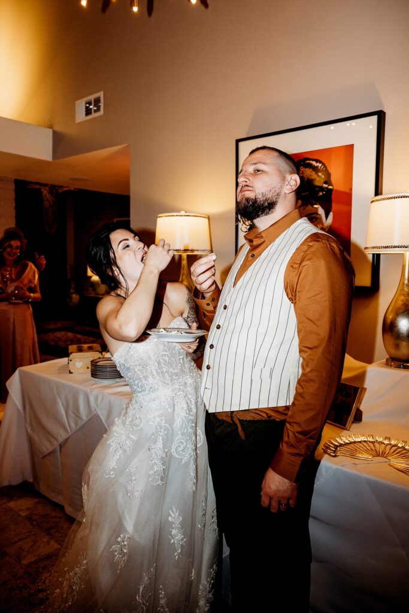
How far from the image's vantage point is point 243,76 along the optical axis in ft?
9.61

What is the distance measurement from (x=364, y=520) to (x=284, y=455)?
41cm

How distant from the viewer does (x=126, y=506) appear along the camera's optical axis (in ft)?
5.07

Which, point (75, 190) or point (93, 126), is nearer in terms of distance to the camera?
point (93, 126)

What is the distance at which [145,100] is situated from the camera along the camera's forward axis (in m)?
3.60

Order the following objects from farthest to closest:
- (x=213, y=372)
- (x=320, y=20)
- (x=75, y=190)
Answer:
(x=75, y=190), (x=320, y=20), (x=213, y=372)

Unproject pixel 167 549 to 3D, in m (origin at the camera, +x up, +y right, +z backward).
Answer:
(-0.89, -0.13, -1.53)

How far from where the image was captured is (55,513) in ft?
8.43

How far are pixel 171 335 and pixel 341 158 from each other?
1677 millimetres

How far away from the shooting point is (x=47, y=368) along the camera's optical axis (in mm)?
2795

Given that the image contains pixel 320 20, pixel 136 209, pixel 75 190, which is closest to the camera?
pixel 320 20

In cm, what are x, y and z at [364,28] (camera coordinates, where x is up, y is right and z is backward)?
(155, 89, -232)

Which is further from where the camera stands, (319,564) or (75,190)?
(75,190)

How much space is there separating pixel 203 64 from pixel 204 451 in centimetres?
283

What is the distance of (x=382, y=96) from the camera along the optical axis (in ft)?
7.52

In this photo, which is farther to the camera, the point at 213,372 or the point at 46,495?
the point at 46,495

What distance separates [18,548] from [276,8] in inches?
140

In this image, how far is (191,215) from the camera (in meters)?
2.90

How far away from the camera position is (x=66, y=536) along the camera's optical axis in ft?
7.68

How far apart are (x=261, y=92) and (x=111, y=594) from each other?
9.58ft

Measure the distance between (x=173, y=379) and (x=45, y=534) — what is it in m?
1.39

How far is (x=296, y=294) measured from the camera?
1.28m

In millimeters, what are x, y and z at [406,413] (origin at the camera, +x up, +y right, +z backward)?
(-464, 878, -1810)
